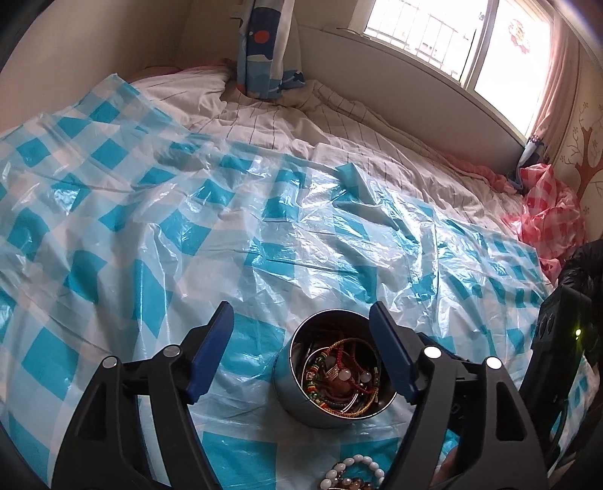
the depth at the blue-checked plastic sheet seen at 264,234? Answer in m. The camera is 0.297 metres from the blue-checked plastic sheet seen at 264,234.
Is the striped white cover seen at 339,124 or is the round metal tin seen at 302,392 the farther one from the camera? My answer is the striped white cover.
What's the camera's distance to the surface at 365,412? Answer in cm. Roughly 14.3 centimetres from the viewpoint.
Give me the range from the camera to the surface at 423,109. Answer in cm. It's about 81.5 centimetres away.
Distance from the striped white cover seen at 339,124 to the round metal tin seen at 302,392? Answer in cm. Roughly 84.2 centimetres in a straight line.
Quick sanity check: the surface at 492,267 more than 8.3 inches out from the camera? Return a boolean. true
